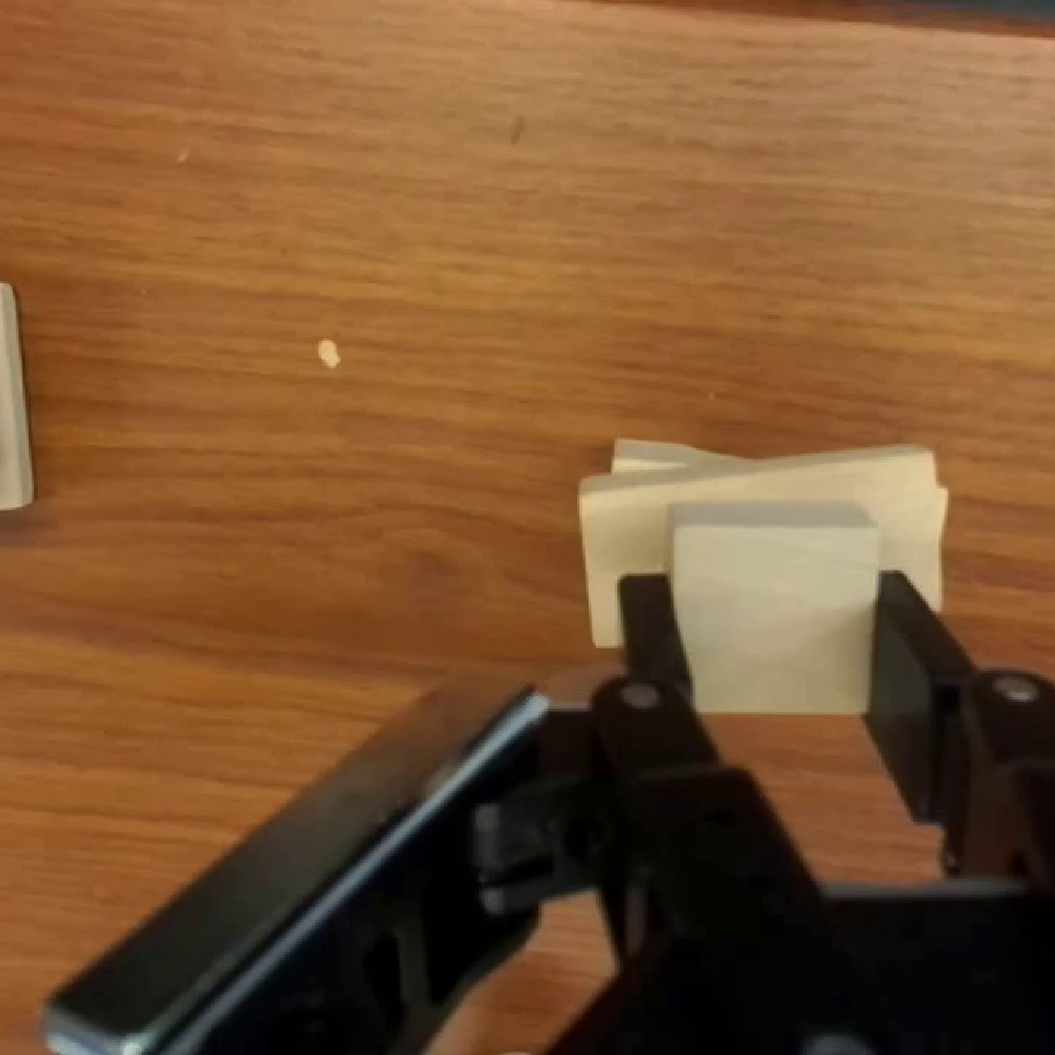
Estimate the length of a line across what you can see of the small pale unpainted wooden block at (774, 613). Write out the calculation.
Physical size ≈ 3.2 cm
Edge pixels: (774, 503), (774, 712)
Size in the image = 712 − 503 = 209 px
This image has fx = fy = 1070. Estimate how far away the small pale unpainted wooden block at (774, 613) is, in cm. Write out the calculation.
Distance = focal length × physical size ÷ size in the image = 1070 × 3.2 ÷ 209 = 16.4 cm
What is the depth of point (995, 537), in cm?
22.8
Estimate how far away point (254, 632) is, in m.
0.24
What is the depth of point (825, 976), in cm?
7.6
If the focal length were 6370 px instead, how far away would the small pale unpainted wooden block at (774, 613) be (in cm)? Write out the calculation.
Distance = focal length × physical size ÷ size in the image = 6370 × 3.2 ÷ 209 = 97.5 cm
